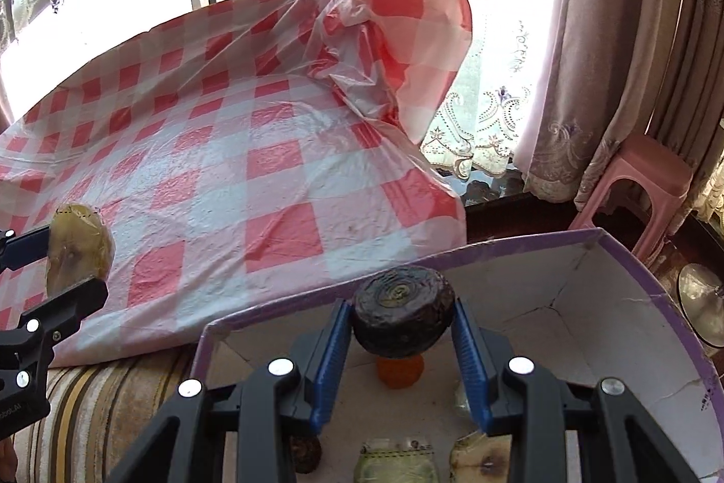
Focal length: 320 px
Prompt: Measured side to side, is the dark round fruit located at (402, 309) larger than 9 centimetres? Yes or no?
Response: no

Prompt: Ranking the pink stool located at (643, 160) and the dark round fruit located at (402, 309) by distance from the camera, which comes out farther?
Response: the pink stool

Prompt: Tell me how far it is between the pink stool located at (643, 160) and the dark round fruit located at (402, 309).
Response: roughly 99.8 centimetres

